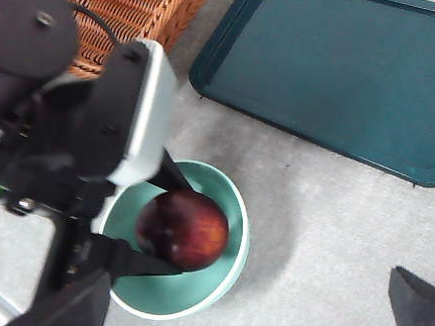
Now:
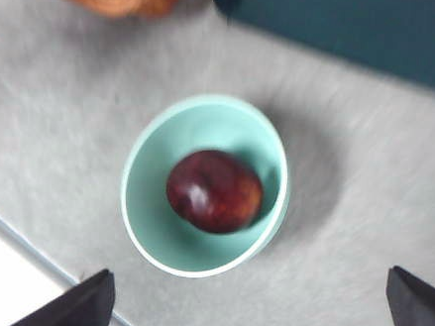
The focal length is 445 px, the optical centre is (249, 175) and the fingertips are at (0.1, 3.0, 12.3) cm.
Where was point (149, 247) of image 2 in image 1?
[116, 290]
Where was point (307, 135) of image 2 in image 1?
[265, 196]
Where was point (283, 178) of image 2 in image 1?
[244, 231]
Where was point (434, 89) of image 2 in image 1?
[371, 162]
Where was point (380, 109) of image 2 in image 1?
[327, 177]
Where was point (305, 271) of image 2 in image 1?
[259, 319]
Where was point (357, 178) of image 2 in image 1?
[306, 236]
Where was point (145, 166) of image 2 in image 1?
[118, 218]
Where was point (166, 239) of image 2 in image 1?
[133, 285]
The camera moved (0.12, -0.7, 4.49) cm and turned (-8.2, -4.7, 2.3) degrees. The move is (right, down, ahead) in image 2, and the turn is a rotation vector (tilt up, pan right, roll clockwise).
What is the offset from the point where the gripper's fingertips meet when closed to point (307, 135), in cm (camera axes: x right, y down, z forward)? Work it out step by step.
In image 1: (265, 196)
Lens distortion: small
Corrected for the turn = (265, 196) rotated by (8.2, 4.7, -2.3) degrees = (301, 131)
Parallax in x = 301 - 307 = -6 px, too small to triangulate
Estimated depth ≈ 33.0 cm
Right of the camera = (x - centre x) · depth / focal length = (307 - 249) · 33.0 / 445 = 4.3 cm
Down from the camera = (y - centre y) · depth / focal length = (135 - 175) · 33.0 / 445 = -3.0 cm
From the fingertips = (right, down, depth) - fingertips = (4.3, -3.0, 33.0) - (0.1, 3.0, 12.3) = (4.2, -6.0, 20.7) cm
Between the fingers? no
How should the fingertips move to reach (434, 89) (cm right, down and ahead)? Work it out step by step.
In image 1: (371, 162)
Lens distortion: small
Corrected for the turn = (371, 162) rotated by (8.2, 4.7, -2.3) degrees = (412, 90)
Parallax in x = 412 - 434 = -22 px
Pixels from centre = 412 - 249 = 163 px
Depth = (focal length · move right - pixels from centre · move ahead) / parallax = (445 · 0.12 - 163 · 4.49) / (-22) = (53.4 - 731.87) / (-22) = -678.47 / (-22) = 30.8 cm
Right of the camera ≈ 12.7 cm
Down from the camera ≈ -5.9 cm
From the fingertips = (right, down, depth) - fingertips = (12.7, -5.9, 30.8) - (0.1, 3.0, 12.3) = (12.6, -8.9, 18.5) cm
Between the fingers? no
